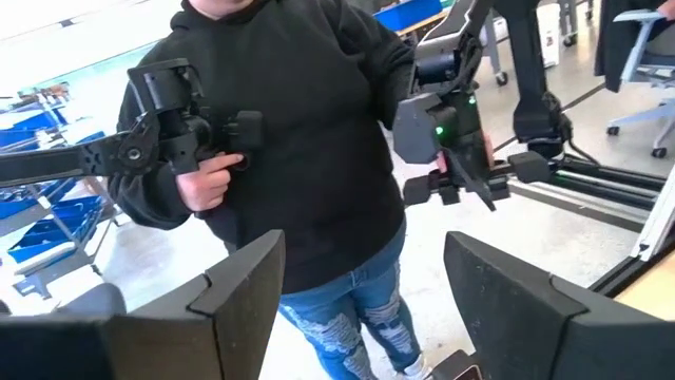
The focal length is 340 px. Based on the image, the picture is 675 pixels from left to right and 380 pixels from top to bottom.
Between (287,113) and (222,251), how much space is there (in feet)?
8.211

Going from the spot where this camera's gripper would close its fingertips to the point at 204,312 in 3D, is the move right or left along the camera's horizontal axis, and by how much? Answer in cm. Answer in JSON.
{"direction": "left", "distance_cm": 3.3}

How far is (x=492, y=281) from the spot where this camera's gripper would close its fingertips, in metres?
0.040

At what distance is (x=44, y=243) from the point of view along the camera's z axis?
3108 millimetres

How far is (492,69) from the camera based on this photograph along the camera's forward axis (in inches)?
172.73

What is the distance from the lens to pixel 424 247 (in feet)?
6.514

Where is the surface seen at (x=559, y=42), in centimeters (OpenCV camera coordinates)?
(260.2, -168.5, 394.9)

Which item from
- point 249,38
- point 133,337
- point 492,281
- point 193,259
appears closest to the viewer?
point 133,337

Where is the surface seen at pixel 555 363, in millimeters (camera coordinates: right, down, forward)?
(39, 32, 61)

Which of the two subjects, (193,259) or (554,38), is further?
(554,38)

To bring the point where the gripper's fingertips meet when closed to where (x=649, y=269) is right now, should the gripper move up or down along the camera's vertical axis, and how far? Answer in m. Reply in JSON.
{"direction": "down", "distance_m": 0.091}

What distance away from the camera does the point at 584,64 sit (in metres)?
3.407

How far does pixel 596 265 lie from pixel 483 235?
52.7 cm

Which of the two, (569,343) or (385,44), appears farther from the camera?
(385,44)

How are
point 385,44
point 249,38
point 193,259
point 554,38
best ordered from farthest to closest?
point 554,38
point 193,259
point 385,44
point 249,38

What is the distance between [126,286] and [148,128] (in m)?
3.102

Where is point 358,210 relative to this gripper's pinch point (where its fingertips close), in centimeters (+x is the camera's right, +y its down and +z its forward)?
(3.1, 2.4, 53.5)

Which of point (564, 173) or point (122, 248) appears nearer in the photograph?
point (564, 173)

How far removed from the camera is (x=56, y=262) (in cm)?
303.8

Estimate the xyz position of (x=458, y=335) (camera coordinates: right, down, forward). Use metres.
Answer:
(0.508, 0.612, 1.415)

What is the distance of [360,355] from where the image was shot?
1.004m

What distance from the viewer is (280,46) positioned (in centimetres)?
53.3

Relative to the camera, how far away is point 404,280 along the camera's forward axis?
1811 mm

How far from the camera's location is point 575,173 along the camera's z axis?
2.167 ft

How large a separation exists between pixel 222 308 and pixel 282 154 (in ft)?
1.608

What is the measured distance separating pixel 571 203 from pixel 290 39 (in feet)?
6.278

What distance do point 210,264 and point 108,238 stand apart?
93.42 inches
